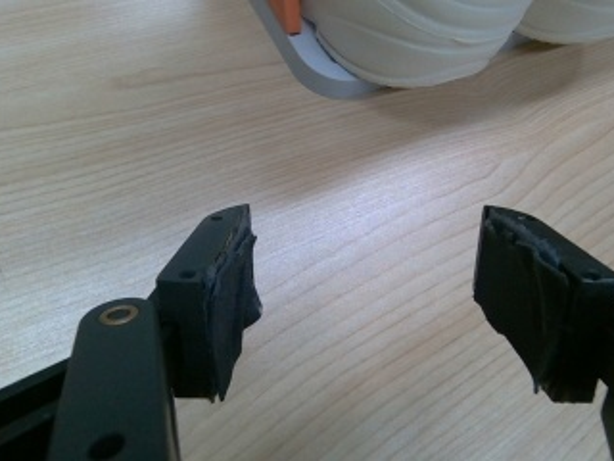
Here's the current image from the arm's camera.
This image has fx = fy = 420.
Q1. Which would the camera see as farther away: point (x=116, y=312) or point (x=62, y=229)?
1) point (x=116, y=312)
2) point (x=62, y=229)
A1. 2) point (x=62, y=229)

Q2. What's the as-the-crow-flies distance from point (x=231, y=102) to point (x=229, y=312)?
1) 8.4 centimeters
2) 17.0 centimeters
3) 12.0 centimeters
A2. 3) 12.0 centimeters

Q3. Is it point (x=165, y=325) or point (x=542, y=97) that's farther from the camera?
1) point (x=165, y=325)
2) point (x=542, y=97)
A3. 2) point (x=542, y=97)

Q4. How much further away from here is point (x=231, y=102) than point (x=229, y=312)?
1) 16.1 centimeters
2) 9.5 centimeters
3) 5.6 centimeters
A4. 2) 9.5 centimeters

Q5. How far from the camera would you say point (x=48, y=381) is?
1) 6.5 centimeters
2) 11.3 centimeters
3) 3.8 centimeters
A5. 1) 6.5 centimeters

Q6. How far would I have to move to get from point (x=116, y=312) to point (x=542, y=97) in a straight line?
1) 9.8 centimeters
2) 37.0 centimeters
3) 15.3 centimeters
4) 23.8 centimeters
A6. 4) 23.8 centimeters

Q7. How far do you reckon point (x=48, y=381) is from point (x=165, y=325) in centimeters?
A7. 1.8 centimeters

